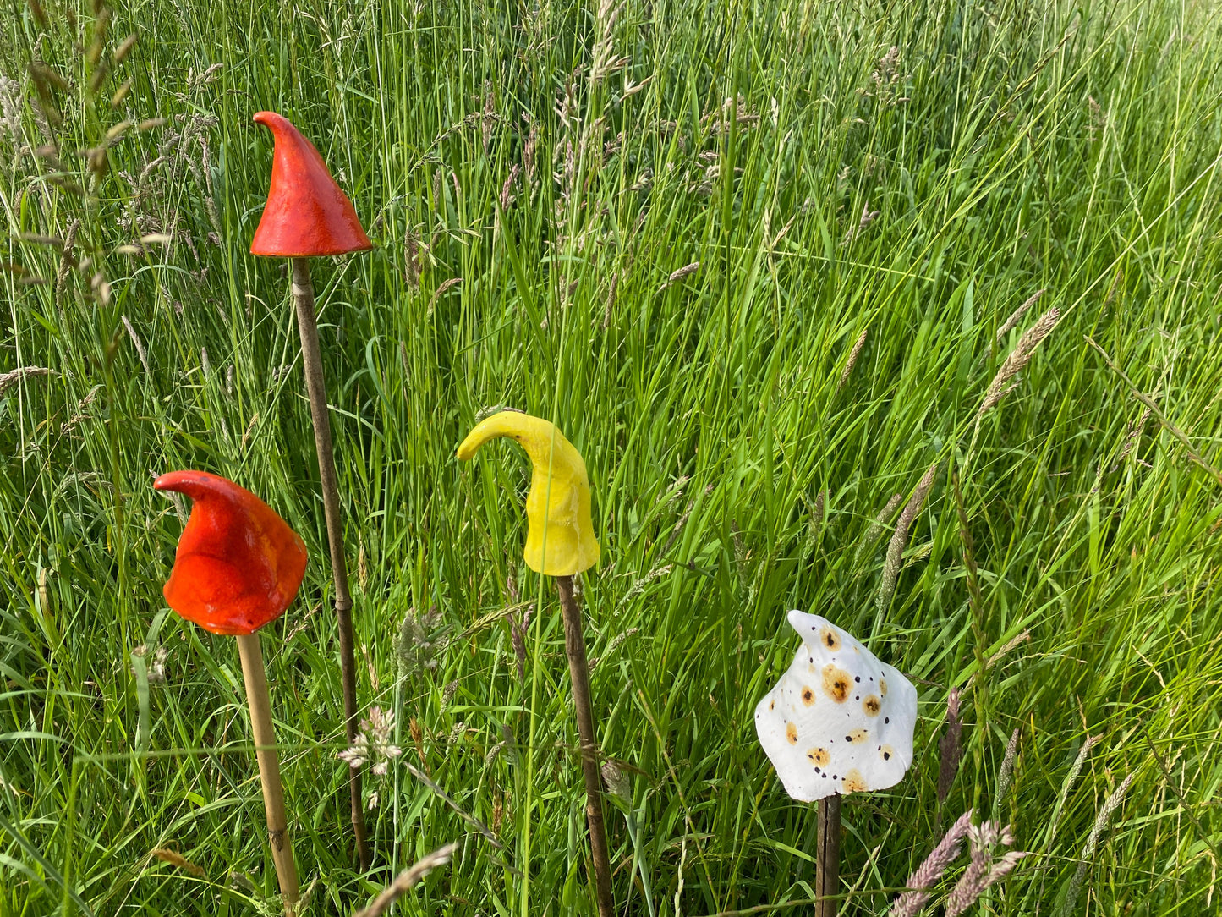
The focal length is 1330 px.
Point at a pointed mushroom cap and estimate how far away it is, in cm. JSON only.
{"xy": [836, 716], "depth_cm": 71.8}
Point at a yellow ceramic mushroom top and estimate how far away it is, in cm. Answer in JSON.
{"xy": [546, 491], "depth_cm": 72.8}
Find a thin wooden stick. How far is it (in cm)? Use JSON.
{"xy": [331, 527], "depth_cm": 86.7}
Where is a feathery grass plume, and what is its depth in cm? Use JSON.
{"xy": [902, 540], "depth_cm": 85.1}
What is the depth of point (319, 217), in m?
0.784
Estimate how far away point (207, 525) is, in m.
0.723
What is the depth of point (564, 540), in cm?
73.4
